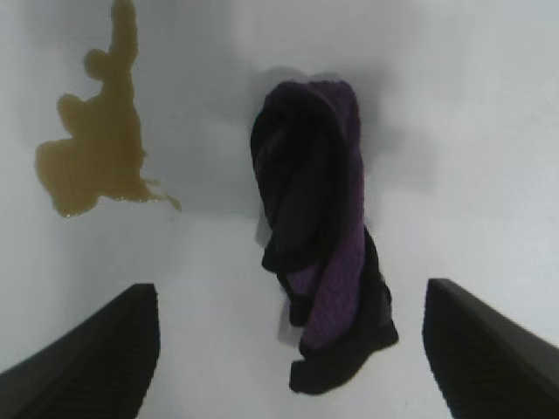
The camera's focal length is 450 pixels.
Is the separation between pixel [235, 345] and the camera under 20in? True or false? True.
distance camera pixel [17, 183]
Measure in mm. Looks like 229mm.
